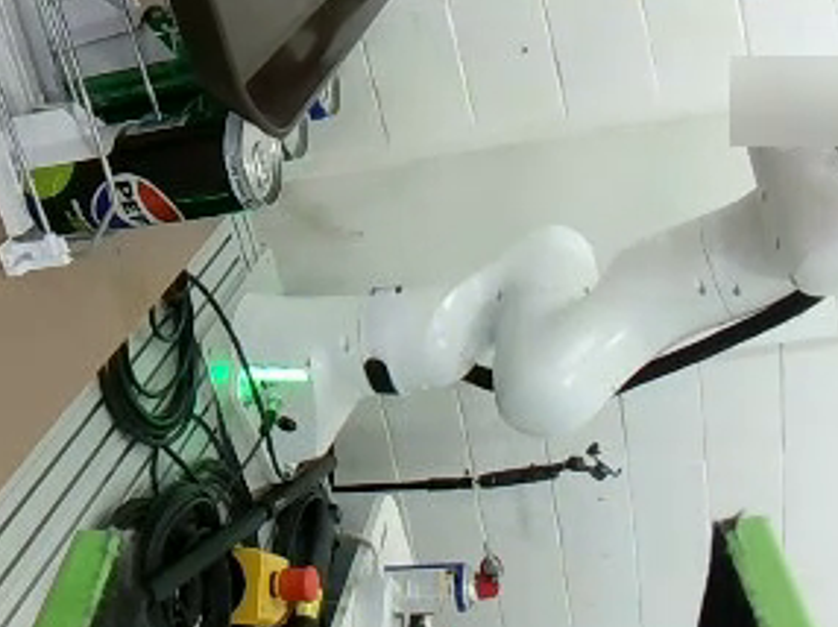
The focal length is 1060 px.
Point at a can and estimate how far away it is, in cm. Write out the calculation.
Pixel: (206, 165)
Edge pixels: (35, 195), (281, 152)
Apparent size = √((281 − 35)² + (195 − 152)²) = 250 px
Real size ≈ 13.5 cm
Distance = focal length × real size ÷ apparent size = 1060 × 13.5 ÷ 250 = 57.2 cm
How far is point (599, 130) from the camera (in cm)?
199.0
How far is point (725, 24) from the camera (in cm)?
183.8
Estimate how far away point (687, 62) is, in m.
1.88
